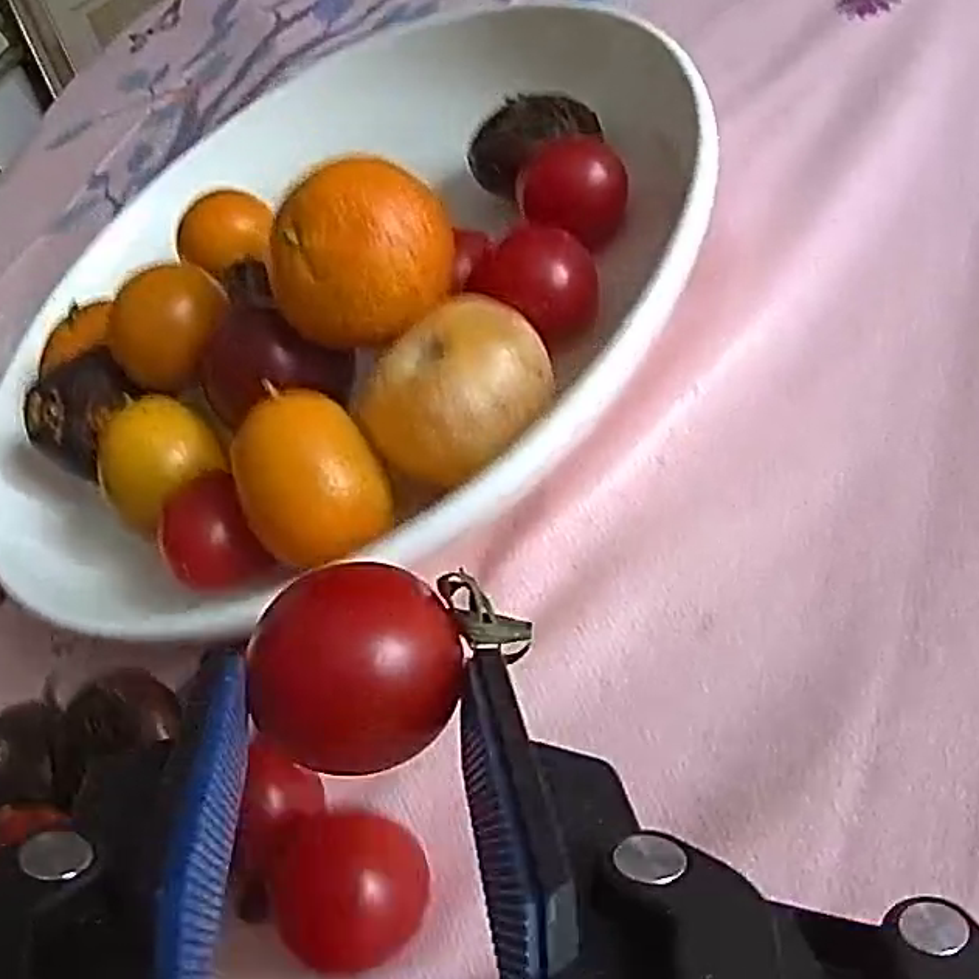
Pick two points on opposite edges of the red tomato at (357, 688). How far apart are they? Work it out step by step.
Physical size ~ 2.9 cm
Edge pixels: (357, 562), (357, 776)
Size in pixels = 776 - 562 = 214 px
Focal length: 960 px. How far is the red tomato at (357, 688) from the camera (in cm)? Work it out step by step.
Distance from the camera = focal length * physical size / size in pixels = 960 * 2.9 / 214 = 13.0 cm
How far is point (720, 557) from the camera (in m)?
0.184
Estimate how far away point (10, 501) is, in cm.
29.3
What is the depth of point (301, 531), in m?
0.208
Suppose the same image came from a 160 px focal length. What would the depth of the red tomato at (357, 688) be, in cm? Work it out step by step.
Distance from the camera = focal length * physical size / size in pixels = 160 * 2.9 / 214 = 2.2 cm
